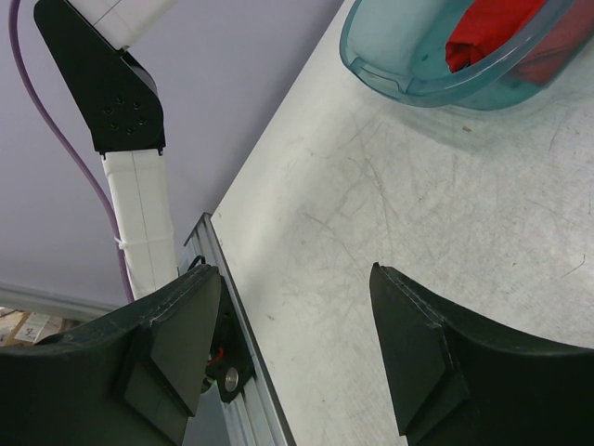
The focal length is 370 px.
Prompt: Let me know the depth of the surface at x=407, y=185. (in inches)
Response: 14.8 inches.

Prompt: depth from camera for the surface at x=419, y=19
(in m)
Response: 0.436 metres.

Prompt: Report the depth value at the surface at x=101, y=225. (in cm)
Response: 69.7 centimetres.

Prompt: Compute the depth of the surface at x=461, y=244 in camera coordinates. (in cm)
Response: 30.8 centimetres.

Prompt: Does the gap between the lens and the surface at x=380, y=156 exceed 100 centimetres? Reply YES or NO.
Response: NO.

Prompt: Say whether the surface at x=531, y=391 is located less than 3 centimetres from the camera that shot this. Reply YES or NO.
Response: NO.

